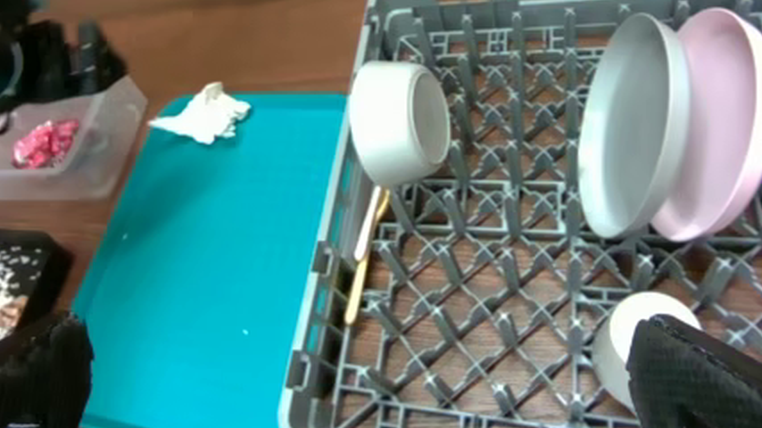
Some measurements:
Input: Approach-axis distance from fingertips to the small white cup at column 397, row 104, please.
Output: 37.0 centimetres
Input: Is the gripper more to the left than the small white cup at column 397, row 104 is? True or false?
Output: True
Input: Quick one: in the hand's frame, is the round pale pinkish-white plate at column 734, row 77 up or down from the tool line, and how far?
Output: Down 6.7 centimetres
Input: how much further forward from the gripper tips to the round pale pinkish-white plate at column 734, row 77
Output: 32.7 centimetres
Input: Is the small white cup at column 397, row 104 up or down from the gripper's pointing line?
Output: Down
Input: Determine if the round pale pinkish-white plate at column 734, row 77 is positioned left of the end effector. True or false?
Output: False
